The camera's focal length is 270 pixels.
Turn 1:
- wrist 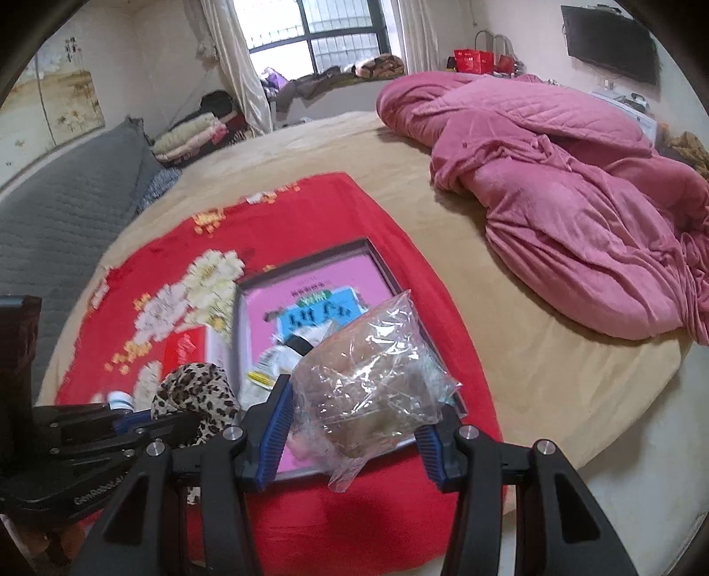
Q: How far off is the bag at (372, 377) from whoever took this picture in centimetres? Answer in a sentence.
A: That's 8.5 cm.
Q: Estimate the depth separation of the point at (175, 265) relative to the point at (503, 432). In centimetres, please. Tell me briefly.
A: Roughly 31.7 cm.
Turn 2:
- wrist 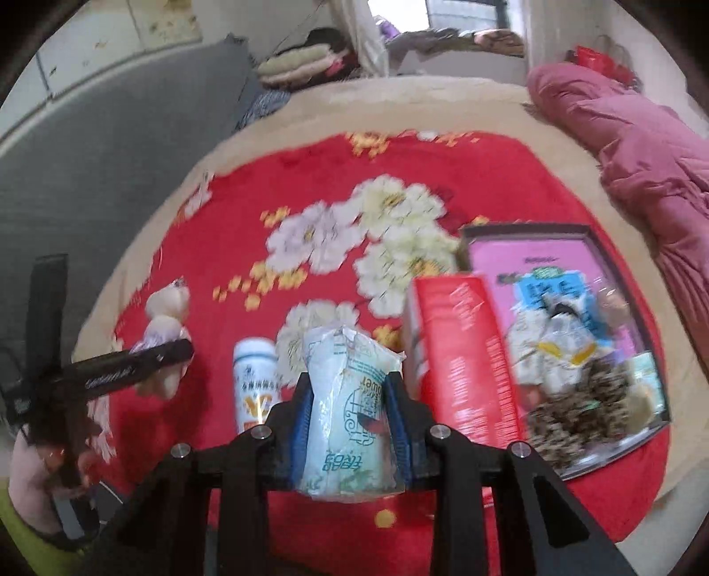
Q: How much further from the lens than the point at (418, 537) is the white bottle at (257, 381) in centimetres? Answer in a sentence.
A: The white bottle at (257, 381) is 8.0 cm farther back.
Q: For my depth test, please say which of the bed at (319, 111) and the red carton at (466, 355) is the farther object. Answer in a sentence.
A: The bed lies farther out.
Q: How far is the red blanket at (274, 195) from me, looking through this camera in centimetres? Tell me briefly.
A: 49.6 cm.
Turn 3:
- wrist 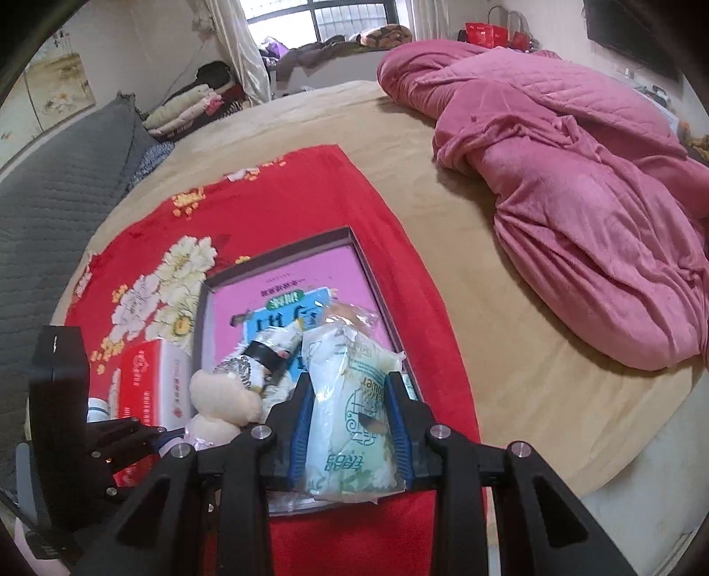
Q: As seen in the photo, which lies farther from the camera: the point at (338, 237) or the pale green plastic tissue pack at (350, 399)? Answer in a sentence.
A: That's the point at (338, 237).
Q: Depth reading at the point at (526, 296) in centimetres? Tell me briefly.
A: Estimated at 27.9 cm.
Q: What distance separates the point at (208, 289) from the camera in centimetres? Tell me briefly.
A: 34.8 cm.
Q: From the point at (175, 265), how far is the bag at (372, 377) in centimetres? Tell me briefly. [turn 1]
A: About 64.5 cm, straight-line.
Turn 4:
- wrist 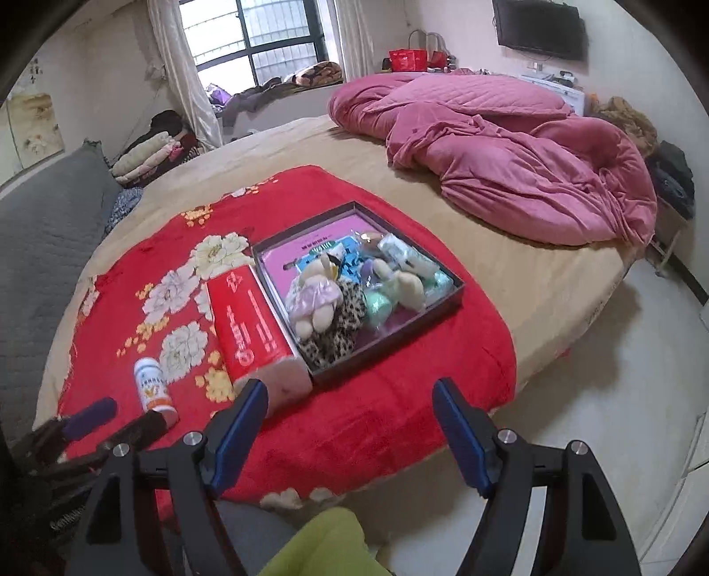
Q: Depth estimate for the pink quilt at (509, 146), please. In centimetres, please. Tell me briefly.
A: 41.6 cm or so.
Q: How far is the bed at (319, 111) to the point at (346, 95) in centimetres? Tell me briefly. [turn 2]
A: Roughly 26.4 cm in a straight line.
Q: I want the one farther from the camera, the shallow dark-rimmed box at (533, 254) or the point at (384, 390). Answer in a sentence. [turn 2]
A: That's the shallow dark-rimmed box at (533, 254).
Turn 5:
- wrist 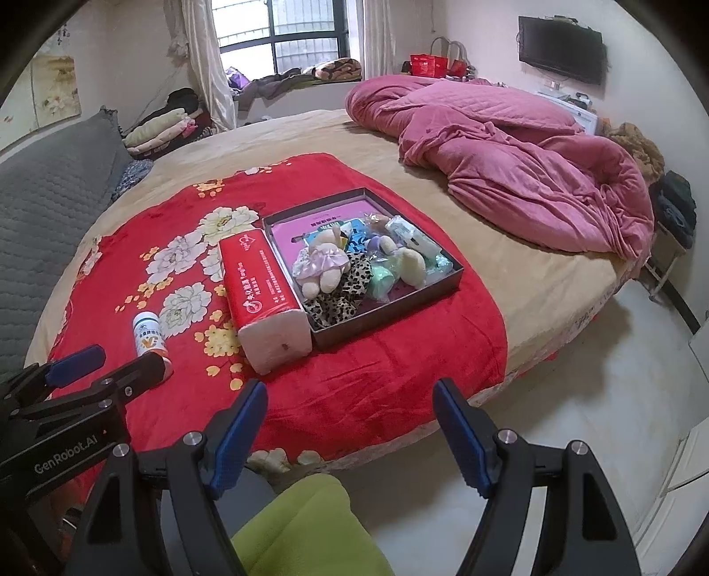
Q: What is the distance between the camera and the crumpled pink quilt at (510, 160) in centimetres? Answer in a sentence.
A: Its depth is about 43.6 cm.
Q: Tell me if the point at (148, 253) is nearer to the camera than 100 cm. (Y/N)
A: Y
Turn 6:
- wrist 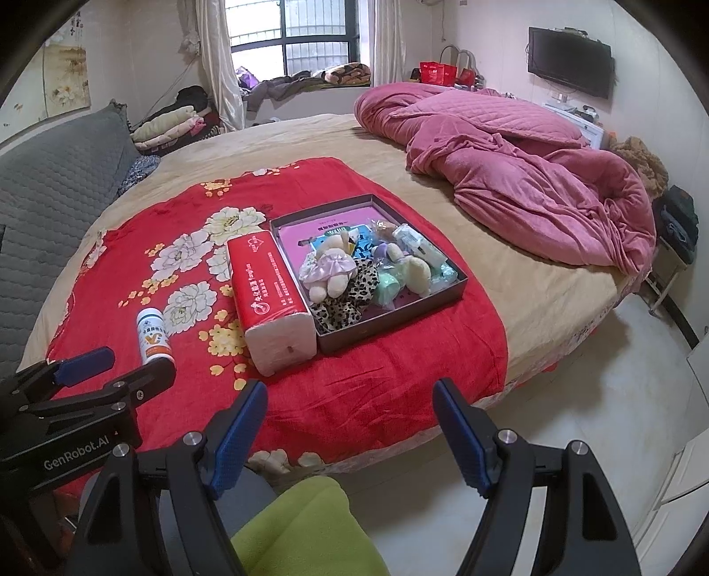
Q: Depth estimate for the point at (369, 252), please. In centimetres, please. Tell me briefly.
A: Approximately 45.2 cm.
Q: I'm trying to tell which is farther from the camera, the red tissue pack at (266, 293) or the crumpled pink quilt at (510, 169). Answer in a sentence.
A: The crumpled pink quilt sits farther back.
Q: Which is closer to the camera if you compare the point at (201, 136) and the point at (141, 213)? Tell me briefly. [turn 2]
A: Looks like the point at (141, 213).
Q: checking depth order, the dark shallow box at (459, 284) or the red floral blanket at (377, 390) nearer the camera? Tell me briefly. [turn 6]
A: The red floral blanket, I think.
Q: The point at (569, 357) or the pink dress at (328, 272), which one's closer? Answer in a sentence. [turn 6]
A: The pink dress at (328, 272) sits closer.
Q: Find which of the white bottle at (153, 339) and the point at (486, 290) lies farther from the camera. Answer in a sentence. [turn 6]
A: I'd go with the point at (486, 290).
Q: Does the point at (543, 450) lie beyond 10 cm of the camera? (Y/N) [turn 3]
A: Y
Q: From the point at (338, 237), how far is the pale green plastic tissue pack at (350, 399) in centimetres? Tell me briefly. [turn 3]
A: Best guess: 28.5 cm.
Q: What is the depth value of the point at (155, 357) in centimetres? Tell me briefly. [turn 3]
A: Estimated at 22.2 cm.
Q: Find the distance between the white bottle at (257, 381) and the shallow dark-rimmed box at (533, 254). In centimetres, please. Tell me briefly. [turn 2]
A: Close to 36.6 cm.
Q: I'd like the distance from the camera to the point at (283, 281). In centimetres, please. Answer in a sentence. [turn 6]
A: The depth is 30.0 cm.
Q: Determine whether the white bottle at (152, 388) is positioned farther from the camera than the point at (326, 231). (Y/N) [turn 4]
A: N
